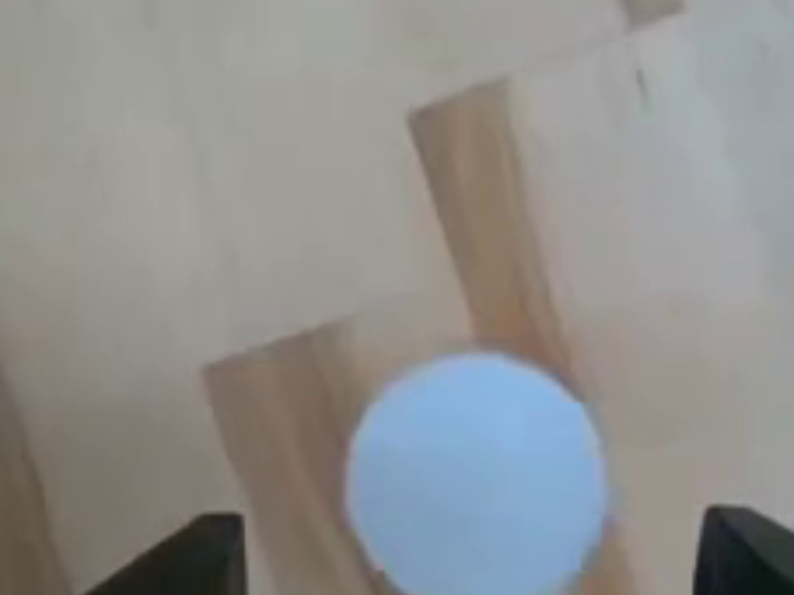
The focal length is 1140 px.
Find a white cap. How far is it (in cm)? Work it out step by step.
Location: (480, 481)
Endpoints: (348, 484), (606, 484)
Span in the image = 606 - 348 = 258 px
Real span ≈ 2.6 cm
Depth = focal length × real span / span in the image = 1140 × 2.6 / 258 = 11.5 cm
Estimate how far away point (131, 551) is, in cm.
18.1
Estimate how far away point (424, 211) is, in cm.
17.1
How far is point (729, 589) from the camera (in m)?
0.097
